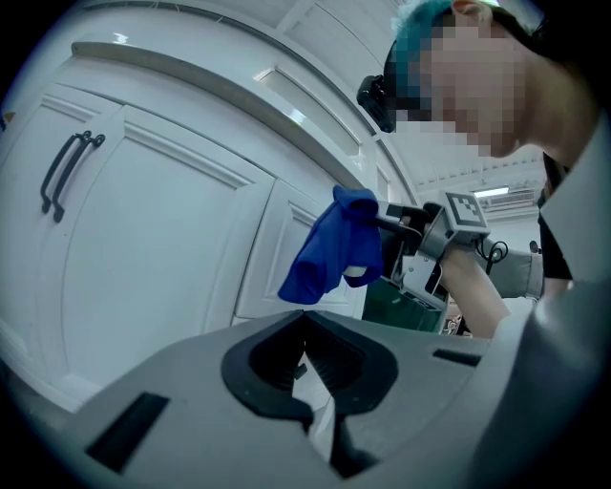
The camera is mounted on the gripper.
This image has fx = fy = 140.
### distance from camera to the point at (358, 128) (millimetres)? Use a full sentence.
Seen from the camera, the point at (358, 128) lies at a depth of 1670 millimetres.

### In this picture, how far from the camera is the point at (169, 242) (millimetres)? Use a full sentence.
The point at (169, 242) is at a depth of 140 millimetres.

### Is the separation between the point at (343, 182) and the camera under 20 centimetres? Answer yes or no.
No

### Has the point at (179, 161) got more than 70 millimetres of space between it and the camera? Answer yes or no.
Yes

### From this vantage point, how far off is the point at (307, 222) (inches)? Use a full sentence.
The point at (307, 222) is at a depth of 10.7 inches.

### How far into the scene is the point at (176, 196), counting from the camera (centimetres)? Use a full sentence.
The estimated depth of the point at (176, 196) from the camera is 14.6 centimetres.

